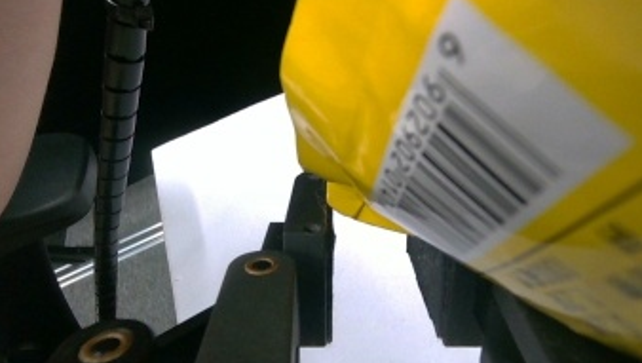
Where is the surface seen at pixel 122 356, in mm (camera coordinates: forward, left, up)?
(59, 28, -24)

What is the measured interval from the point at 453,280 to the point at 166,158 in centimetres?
34.0

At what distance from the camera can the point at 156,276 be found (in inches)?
45.87

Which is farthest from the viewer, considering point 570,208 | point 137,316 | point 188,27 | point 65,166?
point 137,316

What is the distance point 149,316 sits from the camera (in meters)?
1.084

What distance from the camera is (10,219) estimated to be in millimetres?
222

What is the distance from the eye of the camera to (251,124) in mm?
378

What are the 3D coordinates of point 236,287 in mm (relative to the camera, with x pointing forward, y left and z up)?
(69, 14, -18)

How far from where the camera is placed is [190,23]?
849 mm

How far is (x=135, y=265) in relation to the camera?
120.9 centimetres

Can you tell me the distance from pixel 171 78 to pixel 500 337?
94.3 cm

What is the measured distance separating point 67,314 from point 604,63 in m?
0.382

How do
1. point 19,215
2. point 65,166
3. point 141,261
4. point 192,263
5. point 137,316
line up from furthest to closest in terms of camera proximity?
1. point 141,261
2. point 137,316
3. point 192,263
4. point 65,166
5. point 19,215

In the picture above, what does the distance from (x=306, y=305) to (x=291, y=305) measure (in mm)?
21

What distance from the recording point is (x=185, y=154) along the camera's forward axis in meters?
0.373

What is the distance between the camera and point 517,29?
38 mm

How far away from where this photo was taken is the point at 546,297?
0.191 feet

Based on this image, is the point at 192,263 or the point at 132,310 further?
the point at 132,310

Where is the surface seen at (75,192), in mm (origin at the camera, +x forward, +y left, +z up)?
(238, 139, -6)

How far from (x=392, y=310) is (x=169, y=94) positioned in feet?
2.750

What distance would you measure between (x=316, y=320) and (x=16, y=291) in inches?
11.42

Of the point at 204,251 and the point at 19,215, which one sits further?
the point at 204,251

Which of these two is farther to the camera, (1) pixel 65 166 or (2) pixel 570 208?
(1) pixel 65 166
